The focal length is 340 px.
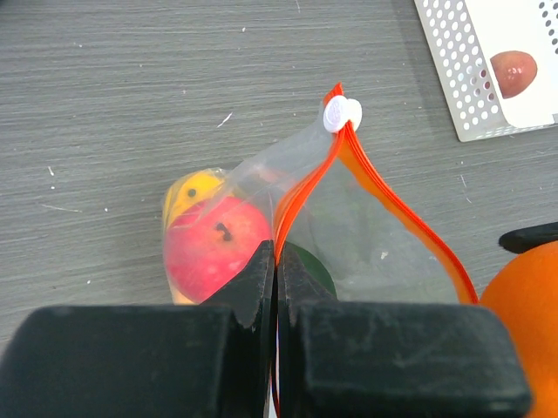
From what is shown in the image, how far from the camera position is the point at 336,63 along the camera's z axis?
434 millimetres

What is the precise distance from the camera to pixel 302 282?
0.323 ft

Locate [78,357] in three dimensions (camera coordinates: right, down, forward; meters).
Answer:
(-0.019, 0.014, 0.032)

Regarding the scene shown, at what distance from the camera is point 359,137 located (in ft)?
1.381

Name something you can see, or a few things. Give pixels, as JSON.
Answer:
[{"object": "yellow fruit", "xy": [193, 190]}, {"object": "red-orange zipper", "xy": [393, 198]}, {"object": "red fruit", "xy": [213, 248]}, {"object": "green fruit", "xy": [312, 266]}]

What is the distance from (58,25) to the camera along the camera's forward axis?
371 millimetres

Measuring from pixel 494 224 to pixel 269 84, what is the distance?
13.28 inches

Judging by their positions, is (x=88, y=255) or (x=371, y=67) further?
(x=371, y=67)

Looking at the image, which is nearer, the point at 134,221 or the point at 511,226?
the point at 134,221

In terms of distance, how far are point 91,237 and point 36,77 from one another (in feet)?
0.594

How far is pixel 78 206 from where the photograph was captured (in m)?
0.341

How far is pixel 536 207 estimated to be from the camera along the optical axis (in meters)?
0.457

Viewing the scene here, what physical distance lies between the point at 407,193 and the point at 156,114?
1.013ft

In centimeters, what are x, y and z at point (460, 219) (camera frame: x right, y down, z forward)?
(22.9, 1.2, 42.9)

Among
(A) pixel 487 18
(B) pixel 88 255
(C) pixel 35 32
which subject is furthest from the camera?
(A) pixel 487 18

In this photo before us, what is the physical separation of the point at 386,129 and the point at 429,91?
0.091m

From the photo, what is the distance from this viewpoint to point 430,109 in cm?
45.1

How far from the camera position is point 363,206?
40.4 cm
